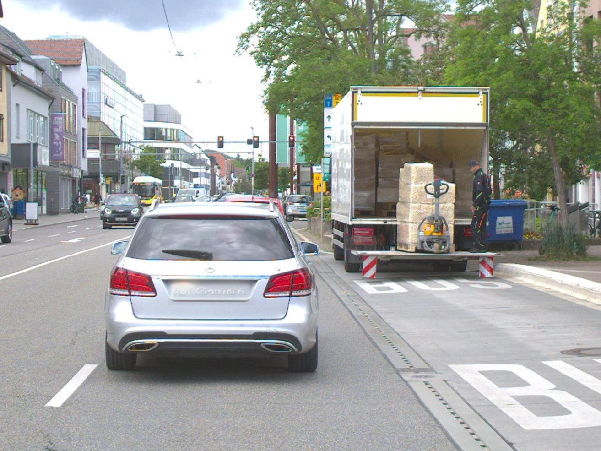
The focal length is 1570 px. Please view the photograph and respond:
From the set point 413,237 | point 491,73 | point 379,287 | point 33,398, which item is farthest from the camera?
point 491,73

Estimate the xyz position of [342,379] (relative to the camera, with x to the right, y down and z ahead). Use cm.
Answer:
(36, 131, 1348)

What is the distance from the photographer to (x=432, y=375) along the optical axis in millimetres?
13914

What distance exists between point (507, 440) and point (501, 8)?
2753cm

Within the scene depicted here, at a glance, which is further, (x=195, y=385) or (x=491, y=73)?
(x=491, y=73)

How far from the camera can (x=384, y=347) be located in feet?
53.0

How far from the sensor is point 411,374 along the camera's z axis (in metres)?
13.9

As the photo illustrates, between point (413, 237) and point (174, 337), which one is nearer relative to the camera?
point (174, 337)

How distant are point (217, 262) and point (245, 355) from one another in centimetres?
77

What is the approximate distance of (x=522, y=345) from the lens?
1618 cm

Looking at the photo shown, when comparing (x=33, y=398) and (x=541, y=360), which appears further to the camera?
(x=541, y=360)

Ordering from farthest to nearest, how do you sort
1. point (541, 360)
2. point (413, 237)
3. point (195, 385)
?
point (413, 237) > point (541, 360) > point (195, 385)

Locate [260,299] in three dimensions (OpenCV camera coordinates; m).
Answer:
(-0.32, 0.58, 12.39)

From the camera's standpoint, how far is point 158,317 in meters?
12.4

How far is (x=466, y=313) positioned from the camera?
20.3 meters

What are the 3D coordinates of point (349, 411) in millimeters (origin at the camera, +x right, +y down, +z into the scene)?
(357, 1347, 11441)

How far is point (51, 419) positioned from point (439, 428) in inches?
105

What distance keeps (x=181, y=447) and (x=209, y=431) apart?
797 millimetres

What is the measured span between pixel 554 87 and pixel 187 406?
2416cm

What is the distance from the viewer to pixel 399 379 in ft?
44.3

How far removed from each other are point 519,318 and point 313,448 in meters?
9.83

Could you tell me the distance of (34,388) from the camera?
12593 millimetres

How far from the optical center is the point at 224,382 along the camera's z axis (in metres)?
12.9
